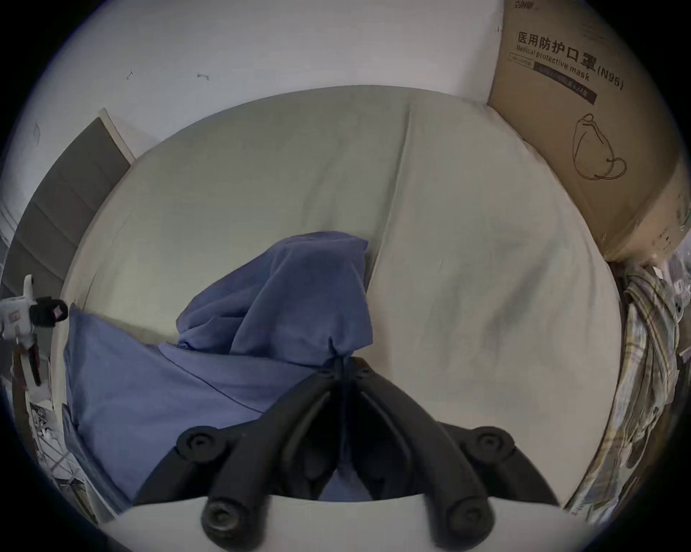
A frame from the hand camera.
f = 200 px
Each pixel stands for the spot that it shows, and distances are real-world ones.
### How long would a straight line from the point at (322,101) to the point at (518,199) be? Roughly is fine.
approx 44 centimeters

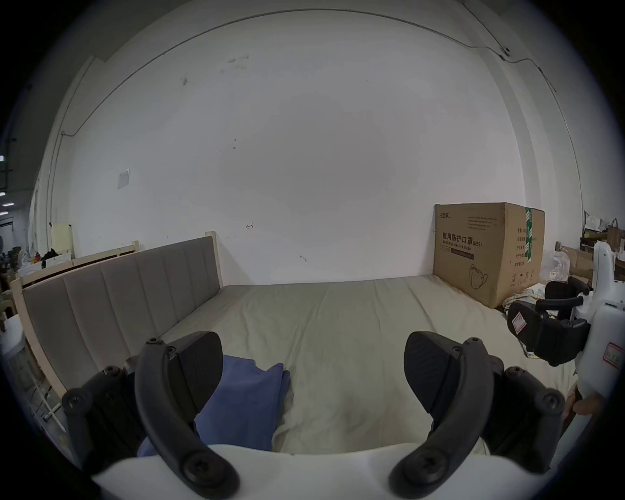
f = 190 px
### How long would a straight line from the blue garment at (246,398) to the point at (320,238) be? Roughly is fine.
approx 93 centimeters

